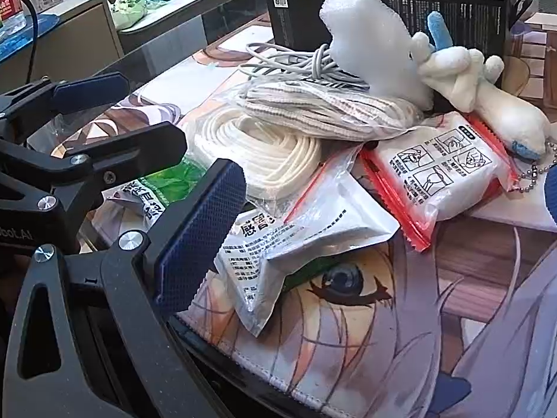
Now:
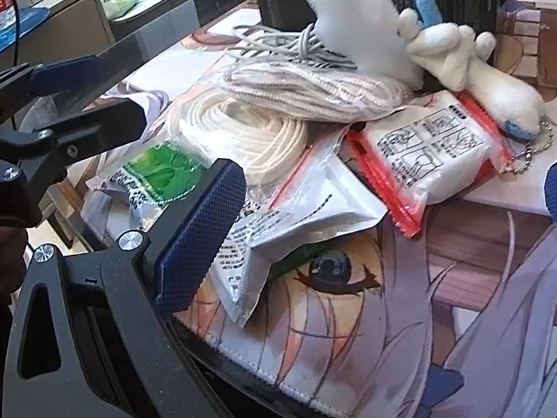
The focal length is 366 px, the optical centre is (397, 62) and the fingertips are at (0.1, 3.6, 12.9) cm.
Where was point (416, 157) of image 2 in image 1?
[427, 175]
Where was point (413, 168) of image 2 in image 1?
[424, 186]
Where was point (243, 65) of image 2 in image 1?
[258, 83]
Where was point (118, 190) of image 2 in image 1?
[131, 200]
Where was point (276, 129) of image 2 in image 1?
[290, 146]
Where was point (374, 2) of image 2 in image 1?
[388, 25]
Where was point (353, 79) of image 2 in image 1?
[366, 99]
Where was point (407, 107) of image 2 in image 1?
[419, 127]
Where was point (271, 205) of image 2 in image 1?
[286, 220]
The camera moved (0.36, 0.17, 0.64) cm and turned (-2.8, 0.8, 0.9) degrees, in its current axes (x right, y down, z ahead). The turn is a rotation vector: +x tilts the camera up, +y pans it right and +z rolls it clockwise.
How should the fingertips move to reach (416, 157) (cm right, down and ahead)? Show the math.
In image 1: (427, 175)
Lens distortion: small
Corrected for the turn = (427, 175) rotated by (2.8, -0.8, -0.9) degrees = (423, 155)
Shift in x = 423 − 416 = 7 px, too small to triangulate
Depth by eye ≈ 14.4 cm
Right of the camera = (x − centre x) × depth ÷ focal length = (416 − 397) × 14.4 ÷ 366 = 0.7 cm
Down from the camera = (y − centre y) × depth ÷ focal length = (157 − 62) × 14.4 ÷ 366 = 3.7 cm
Offset = (right, down, depth) − fingertips = (0.7, 3.7, 14.4) − (0.1, 3.6, 12.9) = (0.6, 0.1, 1.5) cm
Between the fingers? maybe
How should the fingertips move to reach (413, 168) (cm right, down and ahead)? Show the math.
In image 1: (424, 186)
Lens distortion: small
Corrected for the turn = (424, 186) rotated by (2.8, -0.8, -0.9) degrees = (420, 166)
Shift in x = 420 − 413 = 7 px, too small to triangulate
Depth by eye ≈ 14.1 cm
Right of the camera = (x − centre x) × depth ÷ focal length = (413 − 397) × 14.1 ÷ 366 = 0.6 cm
Down from the camera = (y − centre y) × depth ÷ focal length = (168 − 62) × 14.1 ÷ 366 = 4.1 cm
Offset = (right, down, depth) − fingertips = (0.6, 4.1, 14.1) − (0.1, 3.6, 12.9) = (0.5, 0.5, 1.2) cm
Between the fingers? maybe
